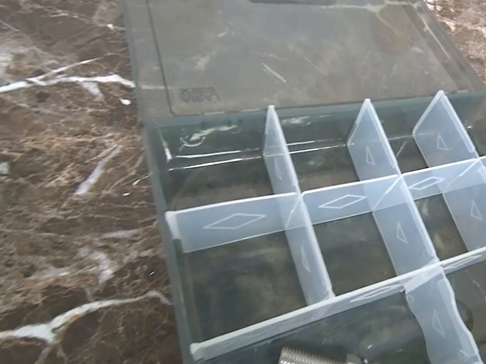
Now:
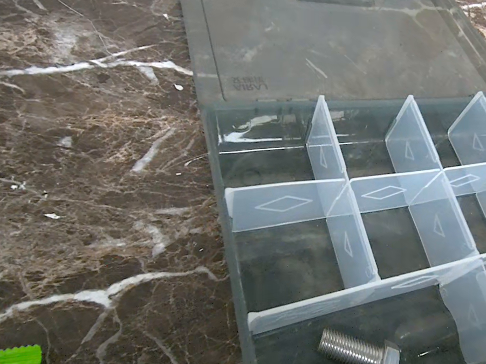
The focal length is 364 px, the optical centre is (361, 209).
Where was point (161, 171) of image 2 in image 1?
[107, 192]
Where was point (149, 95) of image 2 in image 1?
[93, 112]
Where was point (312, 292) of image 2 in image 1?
[271, 309]
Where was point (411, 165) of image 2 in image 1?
[372, 169]
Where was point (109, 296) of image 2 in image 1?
[52, 330]
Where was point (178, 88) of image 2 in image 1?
[125, 103]
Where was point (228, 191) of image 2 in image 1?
[170, 215]
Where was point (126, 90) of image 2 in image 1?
[68, 108]
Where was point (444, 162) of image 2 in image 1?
[404, 166]
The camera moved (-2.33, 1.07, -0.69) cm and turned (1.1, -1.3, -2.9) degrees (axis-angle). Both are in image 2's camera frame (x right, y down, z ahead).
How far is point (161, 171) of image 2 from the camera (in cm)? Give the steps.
Same point in image 1: (107, 192)
Lens distortion: small
Corrected for the turn = (107, 192) rotated by (-1.1, 1.3, 2.9) degrees = (120, 187)
Shift in x = 120 − 161 = -41 px
Pixels from centre = 120 − 361 = -241 px
Depth = (focal length × move right − pixels from centre × move ahead) ÷ shift = (364 × (-2.33) − (-241) × (-0.69)) ÷ (-41) = (-848.12 − 166.29) ÷ (-41) = -1014.41 ÷ (-41) = 24.7 cm
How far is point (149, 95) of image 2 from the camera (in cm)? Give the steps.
Same point in image 1: (93, 112)
Lens distortion: small, but non-square pixels can throw off triangulation
Depth ≈ 27.2 cm
